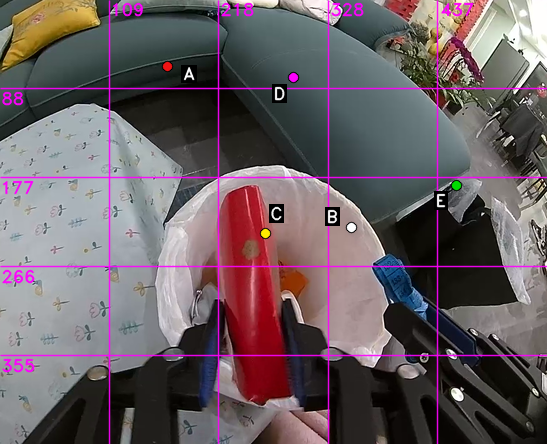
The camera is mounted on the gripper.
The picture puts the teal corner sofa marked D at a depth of 57.8 centimetres.
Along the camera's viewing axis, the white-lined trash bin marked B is 31.5 centimetres out.
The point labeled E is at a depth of 78.6 centimetres.
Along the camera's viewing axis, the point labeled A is 68.0 centimetres out.
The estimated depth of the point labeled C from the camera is 11.9 centimetres.
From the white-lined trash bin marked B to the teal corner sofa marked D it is 45.9 centimetres.
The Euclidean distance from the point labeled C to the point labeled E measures 97.9 centimetres.
